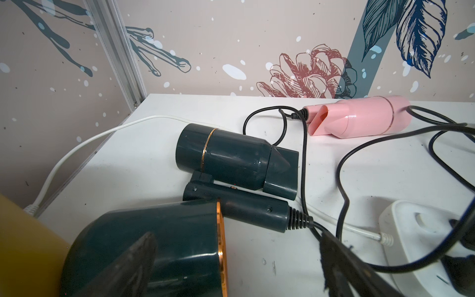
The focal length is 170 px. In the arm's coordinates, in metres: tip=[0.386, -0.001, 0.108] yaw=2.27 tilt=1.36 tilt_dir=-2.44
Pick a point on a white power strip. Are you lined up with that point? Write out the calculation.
White power strip: at (418, 224)
Spot straight below the gripper: (235, 288)
Gap right in the picture: about 0.186 m
Gap up in the picture: about 0.043 m
Picture right, in the arm's axes = (cos(yaw), sin(yaw)) = (cos(2.27), sin(2.27)) = (-0.644, 0.765)
Picture up, in the arm's axes = (-sin(yaw), cos(yaw)) = (-0.765, -0.644)
Move = gap right * picture right + gap up * picture up = 0.186 * (-0.644, 0.765) + 0.043 * (-0.765, -0.644) = (-0.153, 0.115) m
New position = tip + move = (0.386, -0.001) + (-0.153, 0.115) = (0.233, 0.114) m
Length of the move = sqrt((-0.153)^2 + 0.115^2) = 0.191 m
Lined up (within 0.02 m)? 0.191 >= 0.02, so no
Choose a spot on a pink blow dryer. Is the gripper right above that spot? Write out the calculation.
Pink blow dryer: at (373, 115)
Spot straight below the gripper: (235, 288)
Gap right in the picture: about 0.227 m
Gap up in the picture: about 0.202 m
Picture right, in the arm's axes = (cos(yaw), sin(yaw)) = (cos(2.27), sin(2.27)) = (-0.644, 0.765)
Picture up, in the arm's axes = (-sin(yaw), cos(yaw)) = (-0.765, -0.644)
Move = gap right * picture right + gap up * picture up = 0.227 * (-0.644, 0.765) + 0.202 * (-0.765, -0.644) = (-0.301, 0.044) m
New position = tip + move = (0.386, -0.001) + (-0.301, 0.044) = (0.085, 0.043) m
Length of the move = sqrt((-0.301)^2 + 0.044^2) = 0.304 m
Lined up (within 0.02 m)? 0.304 >= 0.02, so no
